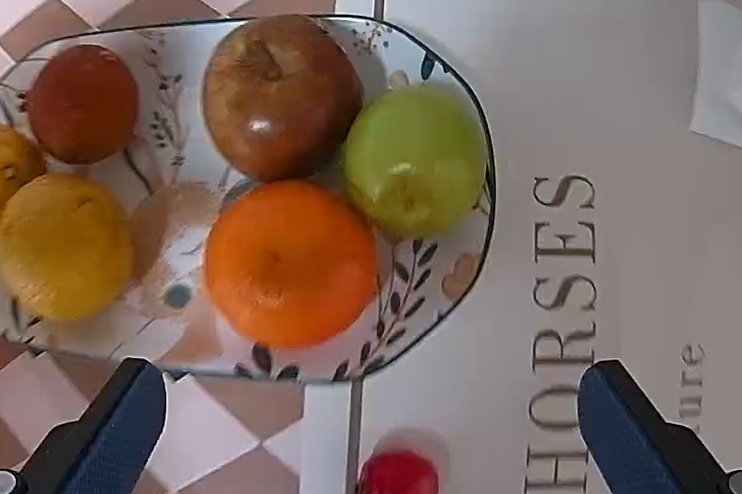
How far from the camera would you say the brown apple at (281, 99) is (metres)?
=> 0.199 m
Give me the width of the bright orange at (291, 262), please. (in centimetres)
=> 6.2 cm
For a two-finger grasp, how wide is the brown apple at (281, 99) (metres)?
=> 0.060 m
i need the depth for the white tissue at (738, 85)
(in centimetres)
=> 23.2 cm
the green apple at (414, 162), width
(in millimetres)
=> 49 mm
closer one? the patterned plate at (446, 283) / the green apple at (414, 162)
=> the green apple
